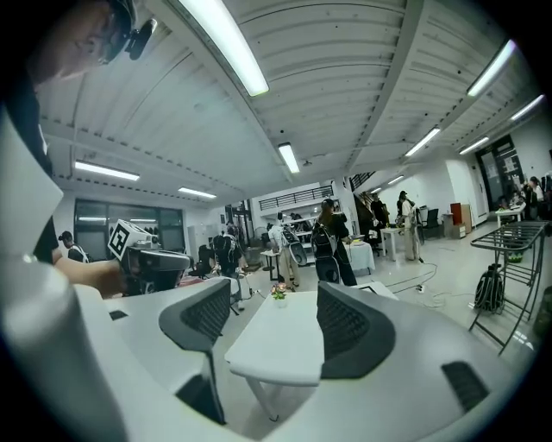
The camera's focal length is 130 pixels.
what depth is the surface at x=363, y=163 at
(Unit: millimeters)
3594 mm
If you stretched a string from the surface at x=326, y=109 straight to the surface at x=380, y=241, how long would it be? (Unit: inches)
152.3 in
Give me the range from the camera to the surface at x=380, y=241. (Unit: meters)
3.393 m
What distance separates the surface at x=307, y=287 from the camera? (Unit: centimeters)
244.7 cm
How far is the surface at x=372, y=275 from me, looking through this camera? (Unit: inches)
85.2 in
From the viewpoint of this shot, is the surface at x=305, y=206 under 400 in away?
yes
